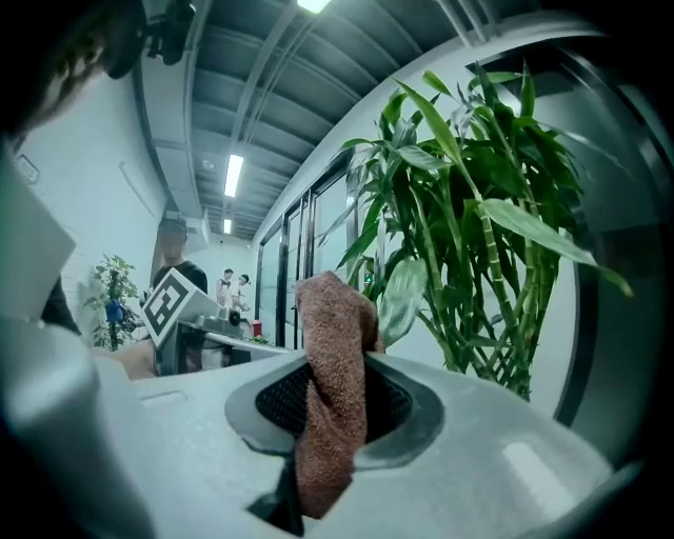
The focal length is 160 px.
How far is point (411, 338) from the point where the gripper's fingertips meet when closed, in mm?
785

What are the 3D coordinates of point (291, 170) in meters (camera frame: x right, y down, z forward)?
(-0.820, -1.748, 2.395)

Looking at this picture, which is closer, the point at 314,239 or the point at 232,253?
the point at 314,239

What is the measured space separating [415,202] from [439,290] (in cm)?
16.3

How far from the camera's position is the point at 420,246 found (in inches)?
10.76

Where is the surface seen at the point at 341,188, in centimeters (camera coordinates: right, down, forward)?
(2.6, -81.4, 145.4)

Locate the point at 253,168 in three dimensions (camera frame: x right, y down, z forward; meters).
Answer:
(-1.461, -1.758, 2.244)

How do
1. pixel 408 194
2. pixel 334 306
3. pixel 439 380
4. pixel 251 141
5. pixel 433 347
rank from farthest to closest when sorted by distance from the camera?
pixel 251 141 > pixel 433 347 > pixel 408 194 > pixel 334 306 > pixel 439 380

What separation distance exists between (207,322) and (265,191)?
3519 millimetres

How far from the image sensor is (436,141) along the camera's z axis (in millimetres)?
213

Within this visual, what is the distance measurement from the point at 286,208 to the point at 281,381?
8.994ft

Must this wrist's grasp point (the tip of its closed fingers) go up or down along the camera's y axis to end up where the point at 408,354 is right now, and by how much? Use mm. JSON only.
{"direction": "down", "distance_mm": 371}

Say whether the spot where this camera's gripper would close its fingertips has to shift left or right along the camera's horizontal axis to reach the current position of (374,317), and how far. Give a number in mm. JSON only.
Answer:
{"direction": "right", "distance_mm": 29}

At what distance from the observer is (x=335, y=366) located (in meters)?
0.075

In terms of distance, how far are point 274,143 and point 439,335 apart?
2.781 metres

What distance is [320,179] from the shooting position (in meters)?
1.674

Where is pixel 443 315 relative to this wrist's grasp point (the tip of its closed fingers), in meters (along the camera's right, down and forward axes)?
(0.180, 0.018, 0.124)

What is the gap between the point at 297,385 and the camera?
0.239ft

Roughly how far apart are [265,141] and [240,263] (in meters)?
3.105

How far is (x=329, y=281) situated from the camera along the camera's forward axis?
0.099m

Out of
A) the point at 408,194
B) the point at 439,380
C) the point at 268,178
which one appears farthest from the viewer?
the point at 268,178

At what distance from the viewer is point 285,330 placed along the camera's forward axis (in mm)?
2198

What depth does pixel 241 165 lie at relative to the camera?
1864 mm

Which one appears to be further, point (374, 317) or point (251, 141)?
point (251, 141)

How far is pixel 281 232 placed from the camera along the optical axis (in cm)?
248.6

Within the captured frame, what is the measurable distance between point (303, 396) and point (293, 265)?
2.165 meters

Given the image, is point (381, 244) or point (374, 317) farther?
point (381, 244)
